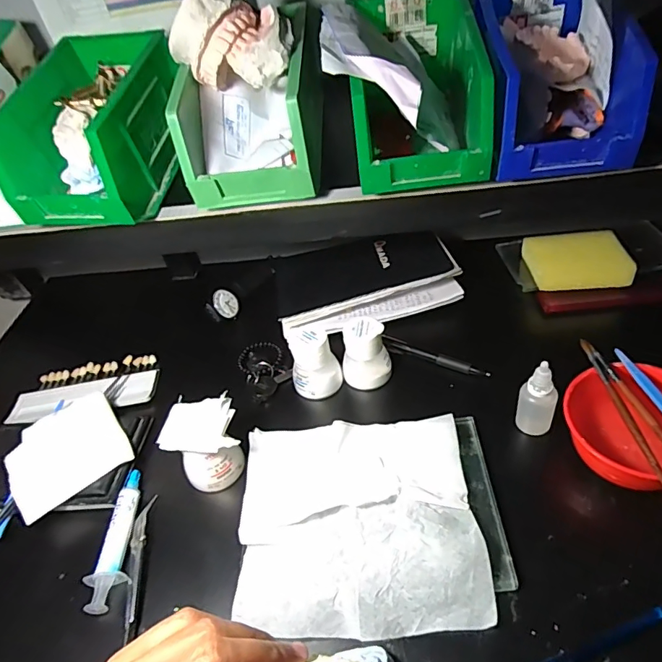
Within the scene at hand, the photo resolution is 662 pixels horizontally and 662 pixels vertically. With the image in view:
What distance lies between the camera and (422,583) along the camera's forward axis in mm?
314

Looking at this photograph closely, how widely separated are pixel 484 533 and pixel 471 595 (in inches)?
1.80

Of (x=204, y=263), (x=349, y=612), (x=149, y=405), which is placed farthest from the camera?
(x=204, y=263)

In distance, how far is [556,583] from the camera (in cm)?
31.2

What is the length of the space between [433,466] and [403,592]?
0.329ft

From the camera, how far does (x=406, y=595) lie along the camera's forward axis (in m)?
0.32

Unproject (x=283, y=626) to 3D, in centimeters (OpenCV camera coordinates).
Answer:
(-3.1, 20.0, 31.0)

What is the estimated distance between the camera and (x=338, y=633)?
1.016 feet

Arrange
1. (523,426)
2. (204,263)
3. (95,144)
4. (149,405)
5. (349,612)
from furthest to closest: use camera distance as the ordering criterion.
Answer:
(204,263) > (149,405) > (523,426) > (95,144) > (349,612)

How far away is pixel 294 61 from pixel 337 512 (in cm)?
35.0

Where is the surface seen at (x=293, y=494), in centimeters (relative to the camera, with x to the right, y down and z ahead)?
(-3.0, 13.3, 37.8)

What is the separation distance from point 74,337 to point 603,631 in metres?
0.64

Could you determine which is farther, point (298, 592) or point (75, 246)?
point (75, 246)

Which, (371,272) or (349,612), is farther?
(371,272)

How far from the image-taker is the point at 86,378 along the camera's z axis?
1.827 feet

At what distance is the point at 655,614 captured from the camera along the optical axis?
27.9 centimetres

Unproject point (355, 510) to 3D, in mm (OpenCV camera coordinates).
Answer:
(20, 141, 361)

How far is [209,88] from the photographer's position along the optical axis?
16.31 inches

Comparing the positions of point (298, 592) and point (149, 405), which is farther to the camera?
point (149, 405)

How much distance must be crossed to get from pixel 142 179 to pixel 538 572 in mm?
441

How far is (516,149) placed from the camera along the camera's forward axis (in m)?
0.34

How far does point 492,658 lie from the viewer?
28.5 cm

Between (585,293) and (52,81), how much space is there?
567 millimetres
